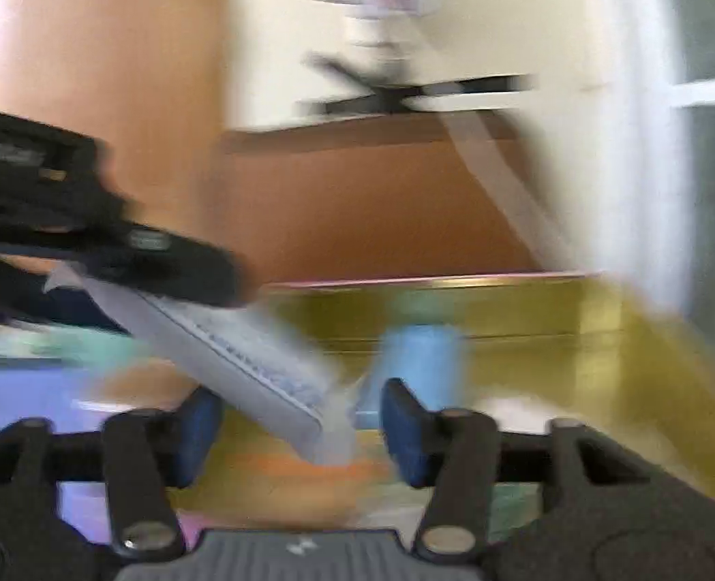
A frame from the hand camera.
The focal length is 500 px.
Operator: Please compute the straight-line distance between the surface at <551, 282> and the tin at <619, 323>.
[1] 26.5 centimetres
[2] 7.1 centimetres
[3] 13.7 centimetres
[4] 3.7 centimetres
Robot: [2] 7.1 centimetres
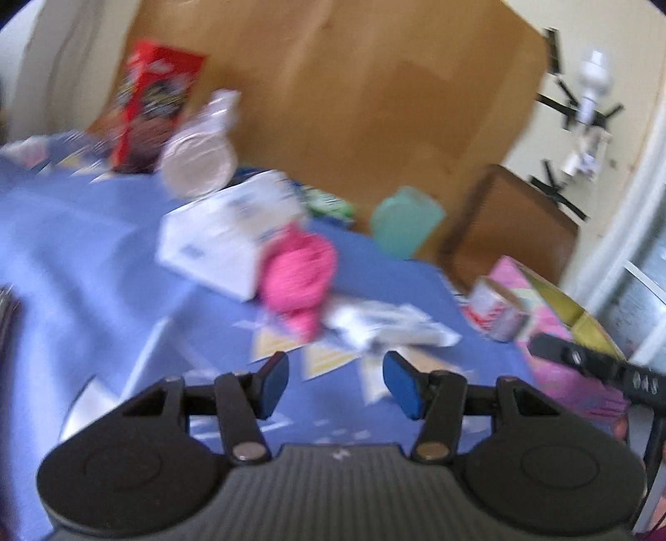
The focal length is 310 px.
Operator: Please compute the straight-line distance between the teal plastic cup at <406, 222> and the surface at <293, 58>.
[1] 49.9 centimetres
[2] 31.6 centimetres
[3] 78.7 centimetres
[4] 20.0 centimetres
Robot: [2] 31.6 centimetres
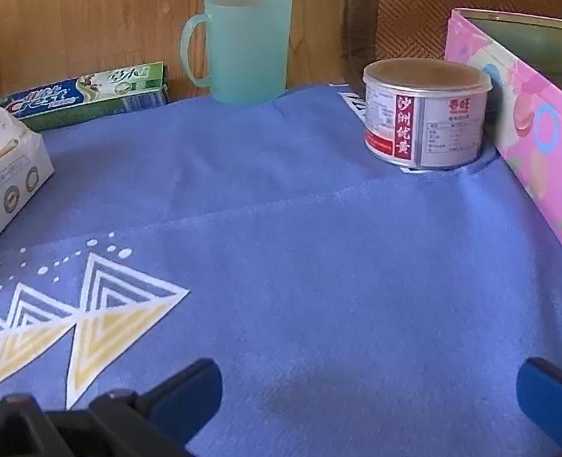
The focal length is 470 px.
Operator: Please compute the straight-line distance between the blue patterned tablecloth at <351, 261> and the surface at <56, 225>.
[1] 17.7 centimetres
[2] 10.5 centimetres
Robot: [1] 17.7 centimetres
